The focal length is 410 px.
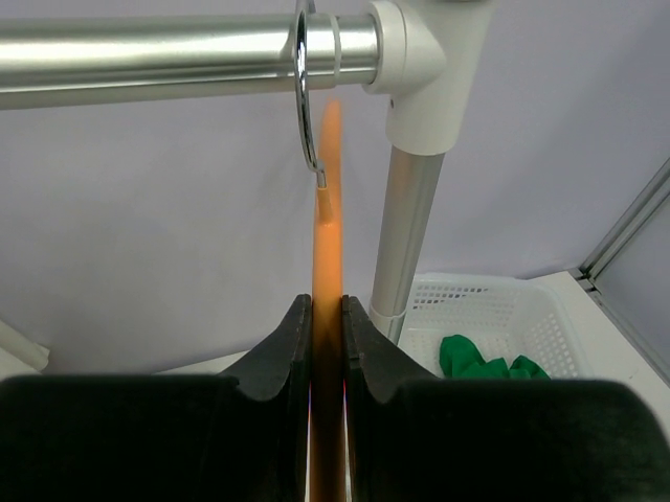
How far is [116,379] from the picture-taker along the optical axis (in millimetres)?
34

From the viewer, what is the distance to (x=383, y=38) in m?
0.109

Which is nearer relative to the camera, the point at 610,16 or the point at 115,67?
the point at 115,67

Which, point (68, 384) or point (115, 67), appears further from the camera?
point (115, 67)

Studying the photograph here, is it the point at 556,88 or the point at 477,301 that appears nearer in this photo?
the point at 556,88

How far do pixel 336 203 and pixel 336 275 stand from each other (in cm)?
3.3

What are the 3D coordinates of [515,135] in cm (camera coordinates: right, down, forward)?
(21.1, -14.1, 47.9)

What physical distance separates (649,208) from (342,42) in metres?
0.780

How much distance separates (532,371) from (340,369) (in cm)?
54.9

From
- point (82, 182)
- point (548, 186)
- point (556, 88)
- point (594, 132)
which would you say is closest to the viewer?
point (82, 182)

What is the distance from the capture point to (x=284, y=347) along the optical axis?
0.094 metres

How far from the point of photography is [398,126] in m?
0.137

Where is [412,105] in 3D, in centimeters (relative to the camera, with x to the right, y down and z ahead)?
(2.4, -4.7, 12.8)

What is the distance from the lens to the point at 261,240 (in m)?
0.473

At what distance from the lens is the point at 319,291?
14.4 centimetres

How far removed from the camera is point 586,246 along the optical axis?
766mm

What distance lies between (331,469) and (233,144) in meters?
0.315

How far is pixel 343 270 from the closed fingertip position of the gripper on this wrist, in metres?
0.419

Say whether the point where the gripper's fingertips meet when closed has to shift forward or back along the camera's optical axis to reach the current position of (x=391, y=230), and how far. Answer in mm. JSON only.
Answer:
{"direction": "forward", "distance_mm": 29}

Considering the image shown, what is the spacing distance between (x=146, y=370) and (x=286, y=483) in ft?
2.017

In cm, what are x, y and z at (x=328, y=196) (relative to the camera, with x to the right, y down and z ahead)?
(-0.3, -2.3, 16.2)

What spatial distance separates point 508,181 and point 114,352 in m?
0.577

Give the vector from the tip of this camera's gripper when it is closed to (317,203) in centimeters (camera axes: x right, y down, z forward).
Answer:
(-0.6, -4.0, 1.4)

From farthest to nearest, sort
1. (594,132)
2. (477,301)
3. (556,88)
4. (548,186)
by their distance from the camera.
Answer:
(477,301) → (548,186) → (594,132) → (556,88)

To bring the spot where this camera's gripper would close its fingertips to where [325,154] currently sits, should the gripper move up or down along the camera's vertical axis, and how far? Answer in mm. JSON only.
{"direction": "up", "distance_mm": 65}

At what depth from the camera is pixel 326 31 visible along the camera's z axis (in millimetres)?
108

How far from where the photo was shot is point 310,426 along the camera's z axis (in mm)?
119
